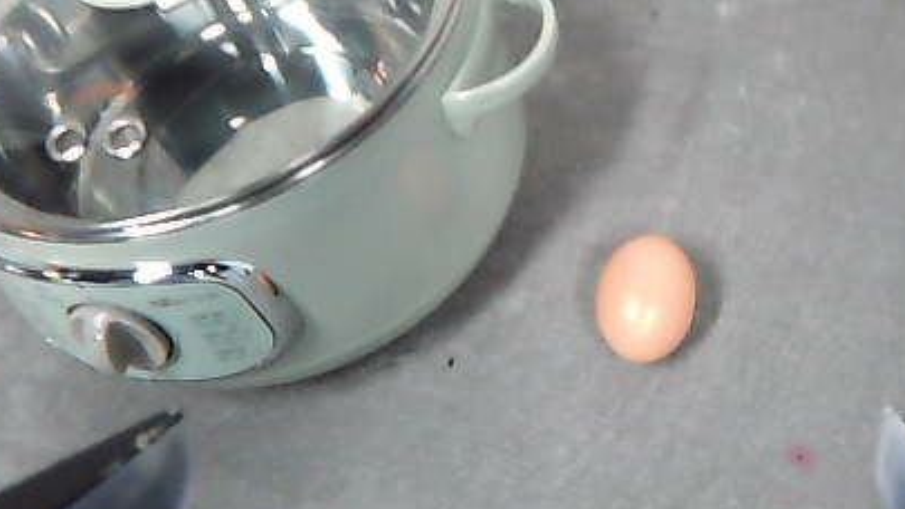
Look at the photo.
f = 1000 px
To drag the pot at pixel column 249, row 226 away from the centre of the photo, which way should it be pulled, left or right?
left
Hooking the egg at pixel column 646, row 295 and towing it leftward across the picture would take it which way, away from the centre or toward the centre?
toward the centre
